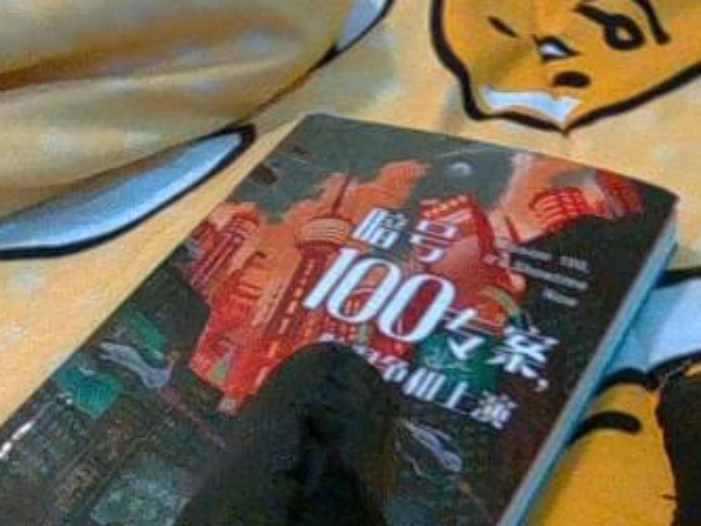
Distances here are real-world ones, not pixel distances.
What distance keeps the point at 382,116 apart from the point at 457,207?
0.237ft

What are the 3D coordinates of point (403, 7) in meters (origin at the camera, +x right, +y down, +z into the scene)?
(0.023, -0.106, 0.365)

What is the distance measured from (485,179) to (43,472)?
150 mm

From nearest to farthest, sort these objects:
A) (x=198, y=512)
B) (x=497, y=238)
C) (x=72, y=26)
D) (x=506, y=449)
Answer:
(x=198, y=512) < (x=506, y=449) < (x=497, y=238) < (x=72, y=26)

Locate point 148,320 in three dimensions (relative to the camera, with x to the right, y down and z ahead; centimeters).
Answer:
(-6.0, 1.8, 26.6)

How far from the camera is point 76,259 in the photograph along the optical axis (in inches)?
11.93

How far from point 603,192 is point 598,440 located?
76mm

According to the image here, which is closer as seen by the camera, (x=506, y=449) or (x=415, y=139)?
(x=506, y=449)

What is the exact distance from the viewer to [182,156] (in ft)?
1.084

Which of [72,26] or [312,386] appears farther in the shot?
[72,26]

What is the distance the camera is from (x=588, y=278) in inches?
9.00

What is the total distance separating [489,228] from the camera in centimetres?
25.2

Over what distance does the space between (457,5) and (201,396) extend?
20.4 centimetres

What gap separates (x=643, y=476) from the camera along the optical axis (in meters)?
0.202

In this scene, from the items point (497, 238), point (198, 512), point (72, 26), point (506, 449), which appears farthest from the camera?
point (72, 26)

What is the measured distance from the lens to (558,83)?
0.332 meters

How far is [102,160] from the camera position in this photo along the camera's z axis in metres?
0.318

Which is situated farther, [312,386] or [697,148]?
[697,148]

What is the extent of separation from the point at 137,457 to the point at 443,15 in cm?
21.7

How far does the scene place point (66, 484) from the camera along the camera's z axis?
0.757 feet

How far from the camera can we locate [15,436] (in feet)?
0.810

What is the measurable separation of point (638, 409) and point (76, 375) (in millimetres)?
159

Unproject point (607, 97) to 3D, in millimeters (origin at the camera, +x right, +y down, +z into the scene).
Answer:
(96, -62, 318)
